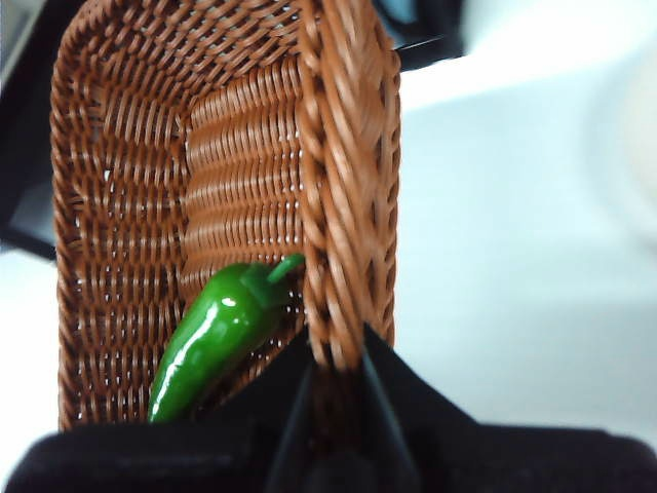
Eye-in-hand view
- distance from camera to pixel (x=241, y=157) (cm): 21.4
- distance from camera to the green pepper @ (x=214, y=337) (cm): 17.7
- distance from camera to pixel (x=498, y=104) (cm): 36.6
- distance from camera to pixel (x=7, y=408) (cm): 57.1
- distance from camera to pixel (x=551, y=244) (cm): 29.9
- distance from camera to pixel (x=174, y=73) (cm): 22.5
- camera range to pixel (x=12, y=463) (cm): 52.0
- pixel (x=226, y=329) camera range (cm): 17.5
